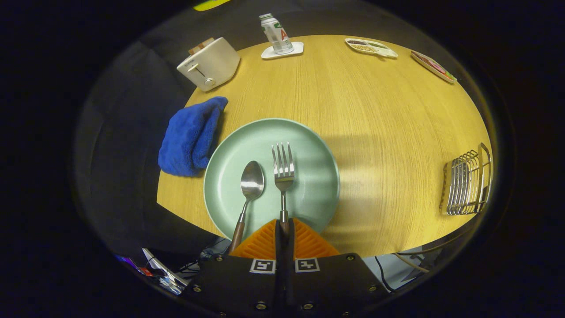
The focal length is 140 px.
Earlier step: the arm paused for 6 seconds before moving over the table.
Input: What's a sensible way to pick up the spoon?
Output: Grip it by the handle.
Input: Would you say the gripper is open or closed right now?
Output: It looks closed, with its orange fingers brought together around a handle.
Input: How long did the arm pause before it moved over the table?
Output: 6 seconds
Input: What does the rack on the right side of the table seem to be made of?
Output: Metal wire
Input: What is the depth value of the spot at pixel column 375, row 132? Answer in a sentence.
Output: I'd say 180 millimeters.
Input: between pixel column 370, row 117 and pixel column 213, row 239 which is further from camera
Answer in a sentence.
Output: The farther one is pixel column 213, row 239.
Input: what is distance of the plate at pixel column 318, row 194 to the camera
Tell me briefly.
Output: Roughly 172 millimeters.
